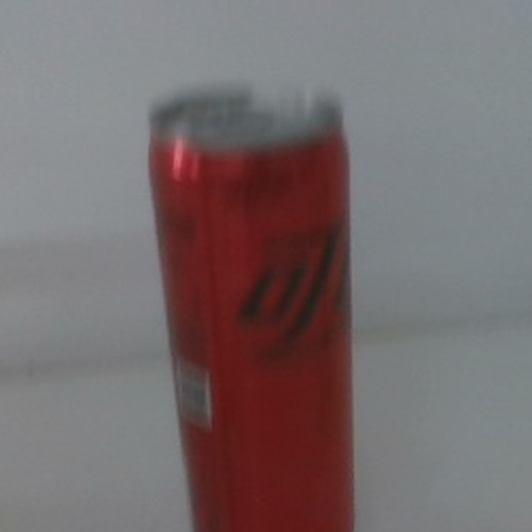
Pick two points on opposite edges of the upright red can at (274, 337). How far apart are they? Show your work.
Real size ≈ 5.4 cm
Endpoints: (171, 339), (351, 336)
Apparent size = √((351 - 171)² + (339 - 336)²) = 180 px
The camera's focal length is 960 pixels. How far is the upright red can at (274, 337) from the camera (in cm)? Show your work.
Distance from the camera = focal length · real size / apparent size = 960 · 5.4 / 180 = 28.8 cm
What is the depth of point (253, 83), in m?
0.424
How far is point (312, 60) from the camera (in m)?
0.423
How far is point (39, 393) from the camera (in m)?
0.437
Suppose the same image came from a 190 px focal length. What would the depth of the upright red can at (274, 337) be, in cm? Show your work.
Distance from the camera = focal length · real size / apparent size = 190 · 5.4 / 180 = 5.7 cm
